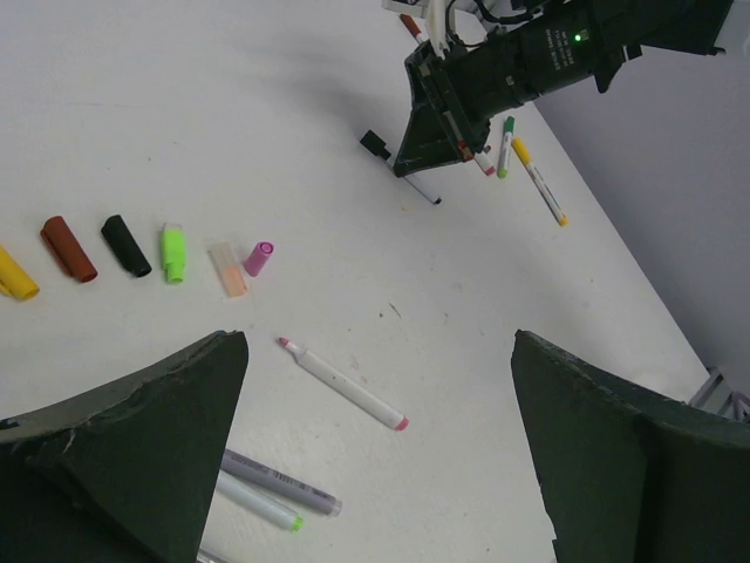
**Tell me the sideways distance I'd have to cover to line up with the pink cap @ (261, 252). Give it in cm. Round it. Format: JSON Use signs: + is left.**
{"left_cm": 8}

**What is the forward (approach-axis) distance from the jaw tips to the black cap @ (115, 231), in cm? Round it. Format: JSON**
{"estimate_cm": 12}

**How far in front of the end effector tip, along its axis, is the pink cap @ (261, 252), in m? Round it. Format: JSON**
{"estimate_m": 0.13}

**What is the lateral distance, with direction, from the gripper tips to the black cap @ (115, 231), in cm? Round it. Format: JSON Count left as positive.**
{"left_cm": 16}

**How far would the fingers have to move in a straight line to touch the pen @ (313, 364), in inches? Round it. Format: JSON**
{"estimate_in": 7}

